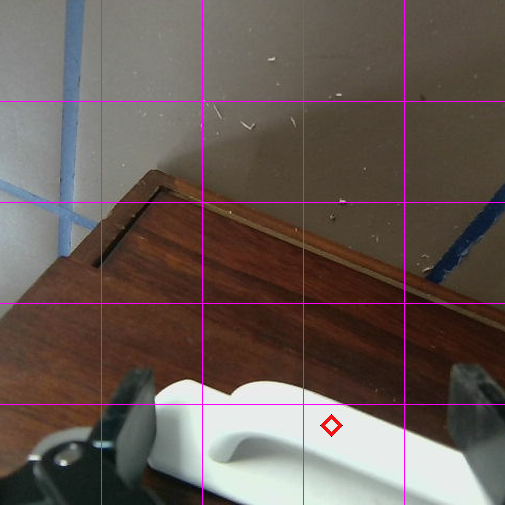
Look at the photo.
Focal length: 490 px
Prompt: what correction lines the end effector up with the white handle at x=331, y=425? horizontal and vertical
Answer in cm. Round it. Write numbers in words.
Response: One centimetre right; one centimetre down.

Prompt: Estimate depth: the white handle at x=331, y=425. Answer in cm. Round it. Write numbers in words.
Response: Fourteen centimetres.

